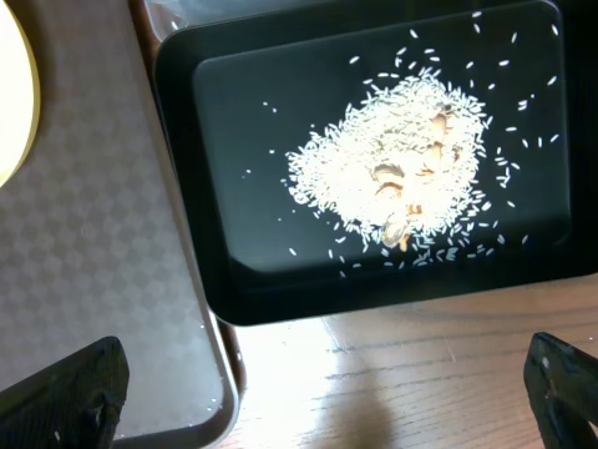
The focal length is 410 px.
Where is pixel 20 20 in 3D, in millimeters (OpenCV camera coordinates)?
(-186, -137, 277)

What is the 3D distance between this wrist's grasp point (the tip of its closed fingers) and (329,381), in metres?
0.247

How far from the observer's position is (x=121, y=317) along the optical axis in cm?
31.8

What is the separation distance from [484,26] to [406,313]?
0.209 m

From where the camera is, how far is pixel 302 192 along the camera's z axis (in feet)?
0.950

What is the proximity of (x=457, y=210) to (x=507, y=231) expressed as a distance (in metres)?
0.041

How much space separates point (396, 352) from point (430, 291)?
0.064 m

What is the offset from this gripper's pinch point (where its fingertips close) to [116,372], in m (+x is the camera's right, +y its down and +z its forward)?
(-0.046, 0.000, 0.000)

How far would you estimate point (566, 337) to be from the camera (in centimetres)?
30.5

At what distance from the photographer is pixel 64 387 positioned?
78mm

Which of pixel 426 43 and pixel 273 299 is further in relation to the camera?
pixel 273 299

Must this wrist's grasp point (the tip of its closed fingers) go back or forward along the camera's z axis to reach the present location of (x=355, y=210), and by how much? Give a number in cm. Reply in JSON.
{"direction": "forward", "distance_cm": 19.3}

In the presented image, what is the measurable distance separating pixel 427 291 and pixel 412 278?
15 mm

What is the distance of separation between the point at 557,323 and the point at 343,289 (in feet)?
0.561

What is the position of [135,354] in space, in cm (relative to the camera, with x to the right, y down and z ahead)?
(-12.9, 10.3, 32.5)

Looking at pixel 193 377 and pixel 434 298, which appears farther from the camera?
pixel 193 377

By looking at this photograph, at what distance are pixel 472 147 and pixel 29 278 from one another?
0.342m

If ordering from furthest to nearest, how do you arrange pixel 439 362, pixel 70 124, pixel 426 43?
pixel 439 362 → pixel 70 124 → pixel 426 43

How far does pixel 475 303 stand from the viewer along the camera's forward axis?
30.3 centimetres

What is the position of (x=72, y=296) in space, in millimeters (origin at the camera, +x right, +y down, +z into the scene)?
(-173, 55, 317)

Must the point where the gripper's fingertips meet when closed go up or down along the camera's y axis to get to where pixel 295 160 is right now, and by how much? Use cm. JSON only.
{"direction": "up", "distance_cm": 8.0}

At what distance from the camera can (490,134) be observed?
0.895ft

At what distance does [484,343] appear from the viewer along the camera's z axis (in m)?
0.310

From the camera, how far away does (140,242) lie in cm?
30.5

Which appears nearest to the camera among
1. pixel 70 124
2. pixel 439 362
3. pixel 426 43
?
pixel 426 43

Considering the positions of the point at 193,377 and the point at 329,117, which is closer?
the point at 329,117

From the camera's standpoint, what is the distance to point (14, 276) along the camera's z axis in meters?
0.316
